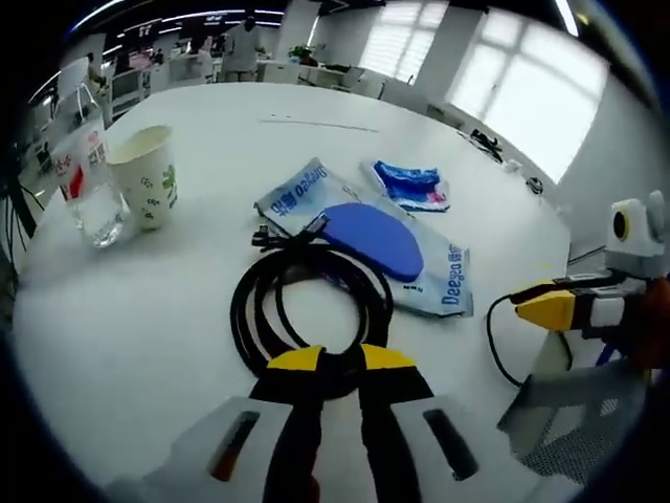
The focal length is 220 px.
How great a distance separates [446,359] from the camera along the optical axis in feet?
0.51

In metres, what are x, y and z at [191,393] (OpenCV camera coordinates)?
(-0.093, 0.089, 0.091)

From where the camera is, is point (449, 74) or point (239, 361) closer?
point (239, 361)

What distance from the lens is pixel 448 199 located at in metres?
0.33

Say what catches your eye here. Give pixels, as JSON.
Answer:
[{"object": "water bottle", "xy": [84, 173]}, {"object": "coiled black cable", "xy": [310, 306]}, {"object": "paper cup", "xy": [142, 189]}, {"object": "white table", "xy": [136, 314]}, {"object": "grey mesh chair", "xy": [571, 418]}]

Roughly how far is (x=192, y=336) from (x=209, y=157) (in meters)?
0.24

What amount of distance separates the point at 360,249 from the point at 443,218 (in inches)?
6.97

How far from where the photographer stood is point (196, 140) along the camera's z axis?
0.27 metres

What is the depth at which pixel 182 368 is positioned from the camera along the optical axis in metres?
0.10

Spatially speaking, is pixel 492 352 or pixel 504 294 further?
pixel 504 294

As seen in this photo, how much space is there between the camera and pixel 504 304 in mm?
219

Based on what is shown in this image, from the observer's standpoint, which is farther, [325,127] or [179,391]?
[325,127]

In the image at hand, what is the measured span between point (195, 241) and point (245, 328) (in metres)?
0.09

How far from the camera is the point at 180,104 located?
0.40m

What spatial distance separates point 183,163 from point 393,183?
29.3 cm

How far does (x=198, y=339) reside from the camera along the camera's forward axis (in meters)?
0.12

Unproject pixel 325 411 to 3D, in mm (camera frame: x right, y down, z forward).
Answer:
(-10, 101, 111)

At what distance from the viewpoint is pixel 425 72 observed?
2292 mm
